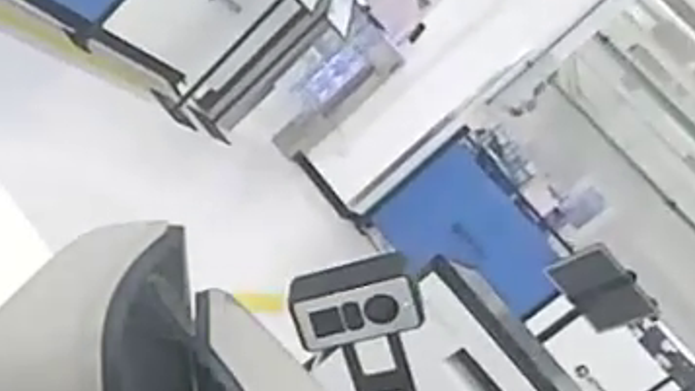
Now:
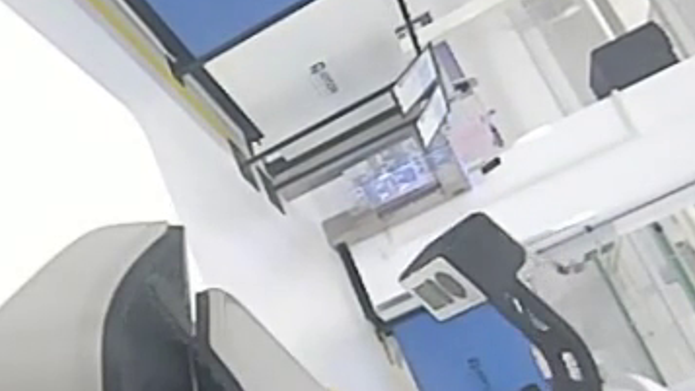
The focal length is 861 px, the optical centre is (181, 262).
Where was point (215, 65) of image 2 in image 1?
[113, 22]
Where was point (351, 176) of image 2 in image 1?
[285, 85]
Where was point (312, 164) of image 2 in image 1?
[242, 86]
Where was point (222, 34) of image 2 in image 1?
out of view
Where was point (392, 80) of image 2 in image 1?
out of view
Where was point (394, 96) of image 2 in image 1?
out of view
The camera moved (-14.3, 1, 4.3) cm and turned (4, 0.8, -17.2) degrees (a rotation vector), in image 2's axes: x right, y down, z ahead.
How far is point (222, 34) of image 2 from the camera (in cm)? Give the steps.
Match in image 1: out of view, so can't triangulate
Estimated depth ≈ 272.3 cm
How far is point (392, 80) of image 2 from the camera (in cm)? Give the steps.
Match in image 1: out of view, so can't triangulate
Estimated depth ≈ 311.5 cm
